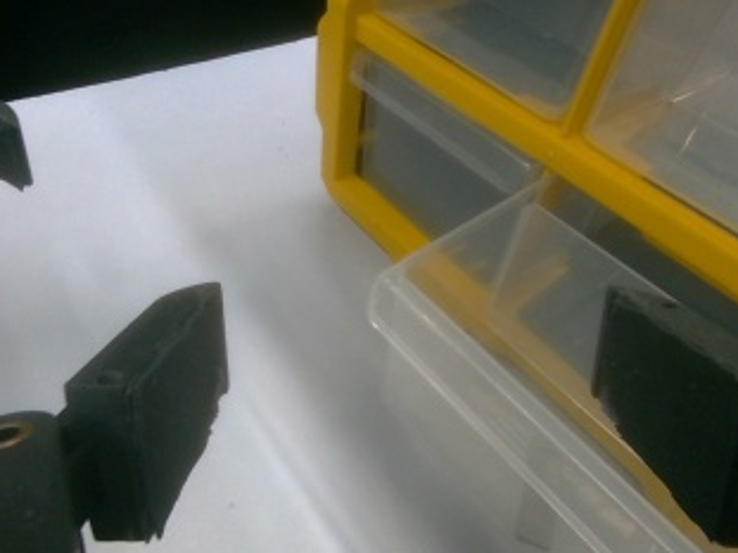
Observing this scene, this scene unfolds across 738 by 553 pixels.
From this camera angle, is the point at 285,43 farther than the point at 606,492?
Yes

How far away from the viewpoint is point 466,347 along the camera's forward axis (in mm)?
141

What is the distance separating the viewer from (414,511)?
8.33 inches

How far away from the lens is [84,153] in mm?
339

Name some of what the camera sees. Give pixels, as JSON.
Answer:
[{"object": "pulled-out clear drawer", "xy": [523, 385]}]

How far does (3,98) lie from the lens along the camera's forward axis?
15.31 inches

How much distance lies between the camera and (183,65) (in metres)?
0.432

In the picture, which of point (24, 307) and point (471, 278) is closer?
point (471, 278)

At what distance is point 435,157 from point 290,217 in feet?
0.349

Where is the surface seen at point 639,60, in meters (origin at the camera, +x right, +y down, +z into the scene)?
(0.086, -0.069, 0.164)

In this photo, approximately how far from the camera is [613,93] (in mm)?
174

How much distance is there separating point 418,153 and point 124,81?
0.897ft

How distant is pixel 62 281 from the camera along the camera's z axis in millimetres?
270

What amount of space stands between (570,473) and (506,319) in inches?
4.93

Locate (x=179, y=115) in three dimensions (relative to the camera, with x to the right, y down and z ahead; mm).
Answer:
(-140, -119, 378)

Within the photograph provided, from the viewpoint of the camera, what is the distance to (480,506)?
215 mm

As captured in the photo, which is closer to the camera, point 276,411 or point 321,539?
point 321,539

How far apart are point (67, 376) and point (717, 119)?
0.894 ft
